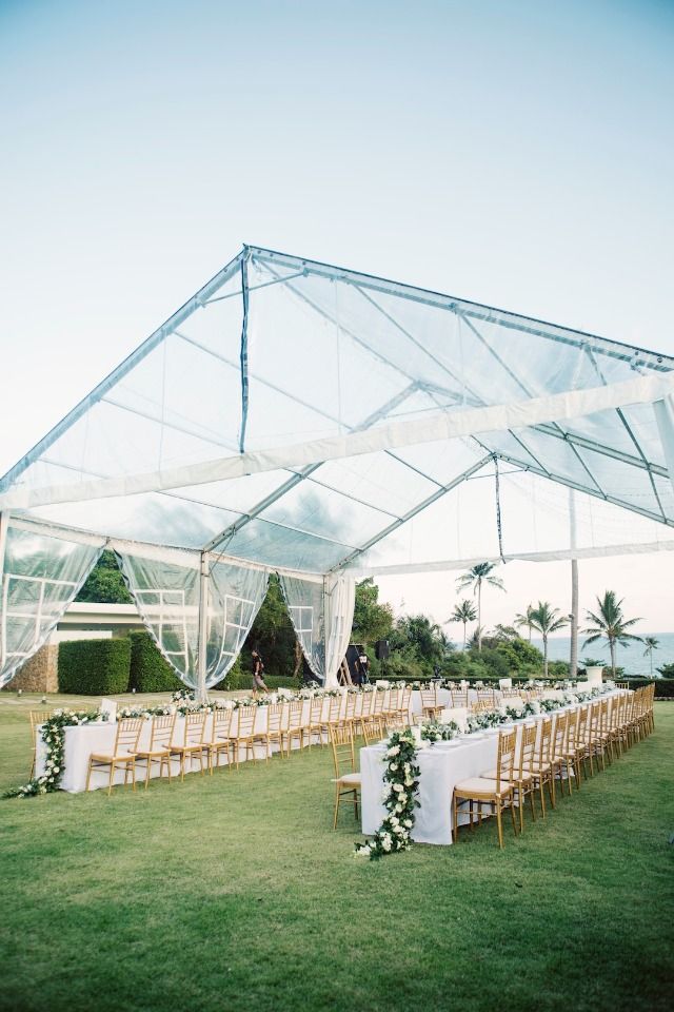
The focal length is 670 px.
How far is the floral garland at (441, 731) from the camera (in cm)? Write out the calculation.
Opposite edges: (420, 737), (459, 729)
Physical size ≈ 36.9 cm
Size in the image = sqrt((459 - 420)^2 + (737 - 729)^2) = 40 px
Distance = focal length * physical size / size in the image = 670 * 36.9 / 40 = 618.1 cm
